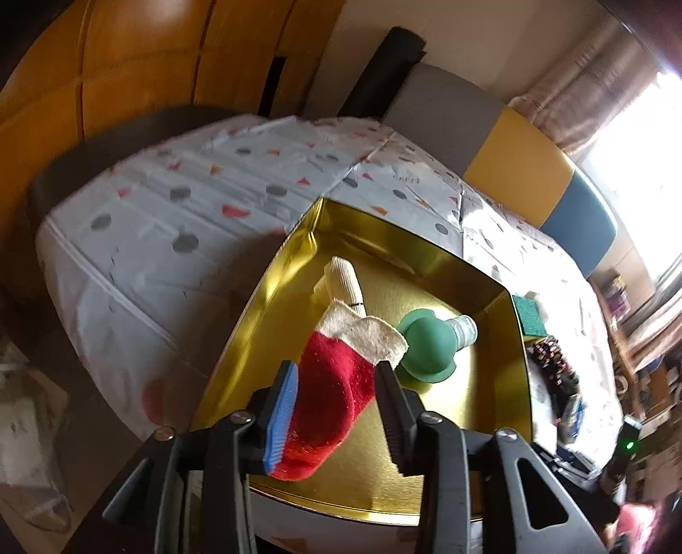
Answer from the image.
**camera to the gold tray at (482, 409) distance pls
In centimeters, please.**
About 23.5 cm.

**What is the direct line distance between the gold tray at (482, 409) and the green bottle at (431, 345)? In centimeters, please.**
About 11.0 cm.

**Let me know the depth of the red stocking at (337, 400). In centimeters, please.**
About 14.9 cm.

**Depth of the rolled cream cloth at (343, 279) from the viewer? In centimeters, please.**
About 21.9 cm.

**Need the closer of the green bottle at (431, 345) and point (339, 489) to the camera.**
Point (339, 489).

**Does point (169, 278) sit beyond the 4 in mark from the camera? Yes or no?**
Yes.

